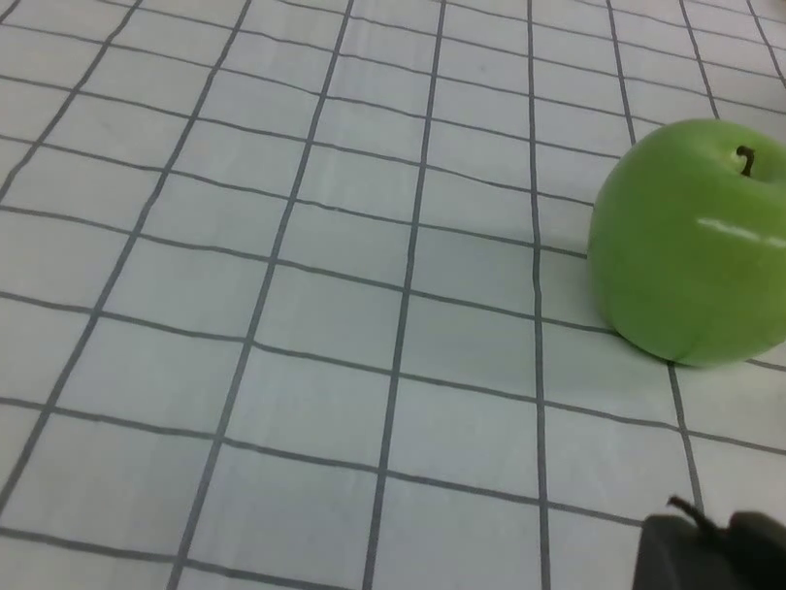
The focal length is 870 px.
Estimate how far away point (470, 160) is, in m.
0.367
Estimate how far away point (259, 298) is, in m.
0.288
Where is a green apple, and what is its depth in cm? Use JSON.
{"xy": [716, 226], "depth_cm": 26.0}
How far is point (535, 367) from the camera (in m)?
0.290
